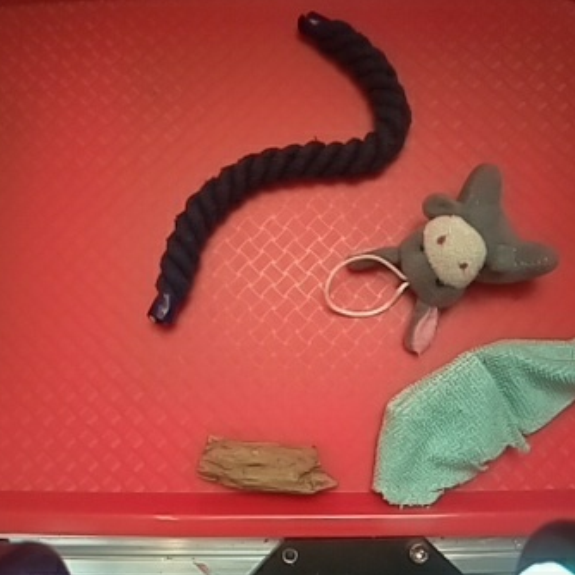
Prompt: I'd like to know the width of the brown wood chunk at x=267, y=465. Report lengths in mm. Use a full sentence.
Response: The true width of the brown wood chunk at x=267, y=465 is 24 millimetres.

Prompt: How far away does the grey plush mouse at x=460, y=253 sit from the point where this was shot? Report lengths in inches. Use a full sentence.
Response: The grey plush mouse at x=460, y=253 has a depth from the camera of 9.7 inches.

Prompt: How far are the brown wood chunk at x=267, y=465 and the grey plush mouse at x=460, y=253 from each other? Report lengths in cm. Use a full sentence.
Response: The direct distance between the brown wood chunk at x=267, y=465 and the grey plush mouse at x=460, y=253 works out to 13.0 centimetres.

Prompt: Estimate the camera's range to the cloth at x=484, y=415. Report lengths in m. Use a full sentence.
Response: The estimated depth of the cloth at x=484, y=415 from the camera is 0.261 metres.

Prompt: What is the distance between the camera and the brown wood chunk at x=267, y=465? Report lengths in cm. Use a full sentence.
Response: The brown wood chunk at x=267, y=465 lies at roughly 27.0 centimetres from the camera.

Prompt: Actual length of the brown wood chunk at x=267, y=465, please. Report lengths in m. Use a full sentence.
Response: The overall length of the brown wood chunk at x=267, y=465 works out to 0.061 metres.

